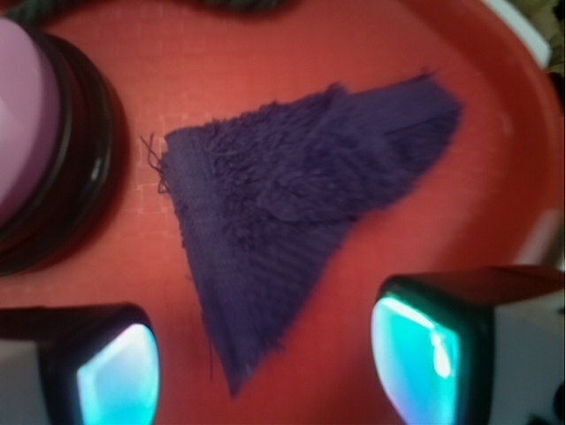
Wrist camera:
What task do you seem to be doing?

You seem to be reaching down with your gripper open to pick up a piece of cloth.

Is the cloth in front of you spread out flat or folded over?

It is partly folded over on itself.

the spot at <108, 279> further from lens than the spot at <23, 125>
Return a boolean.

True

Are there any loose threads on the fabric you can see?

Yes, there are loose threads sticking out from its edges.

